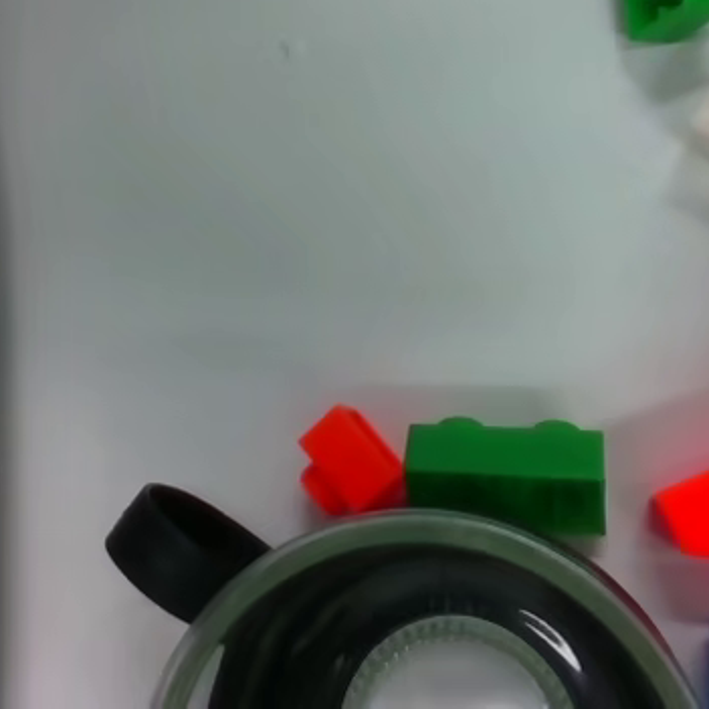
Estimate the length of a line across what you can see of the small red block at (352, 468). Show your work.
Real size ≈ 1.5 cm
Opposite edges: (318, 500), (383, 440)
Apparent size = √((383 − 318)² + (500 − 440)²) = 88 px
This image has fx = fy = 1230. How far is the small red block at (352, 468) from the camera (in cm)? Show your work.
Depth = focal length × real size / apparent size = 1230 × 1.5 / 88 = 21.0 cm
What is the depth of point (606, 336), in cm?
20.7
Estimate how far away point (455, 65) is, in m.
0.221
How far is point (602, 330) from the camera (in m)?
0.208
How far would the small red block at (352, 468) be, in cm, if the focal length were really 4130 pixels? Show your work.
Depth = focal length × real size / apparent size = 4130 × 1.5 / 88 = 70.4 cm
